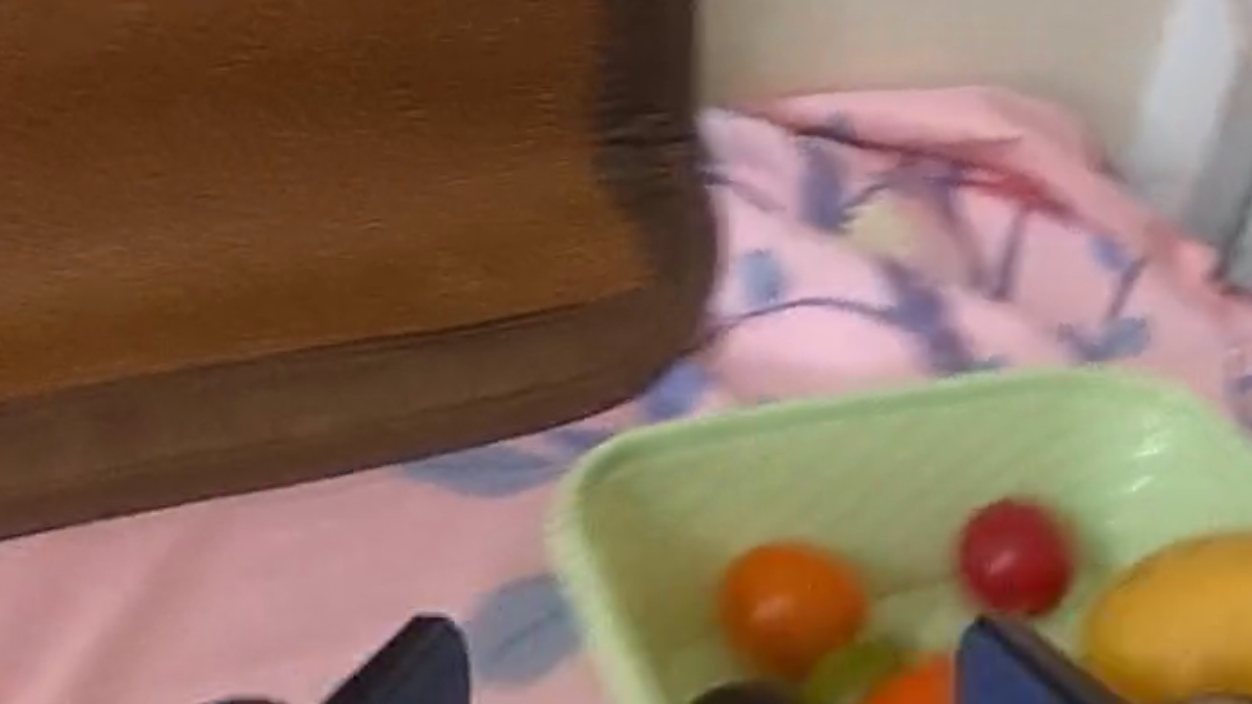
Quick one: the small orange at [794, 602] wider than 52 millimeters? Nope
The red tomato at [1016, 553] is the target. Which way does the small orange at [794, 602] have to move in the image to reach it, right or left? right
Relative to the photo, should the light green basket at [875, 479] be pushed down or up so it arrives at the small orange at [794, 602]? down
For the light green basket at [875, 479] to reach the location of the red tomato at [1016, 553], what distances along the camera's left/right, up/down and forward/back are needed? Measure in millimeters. 33 to the right / 18 down / 0 back
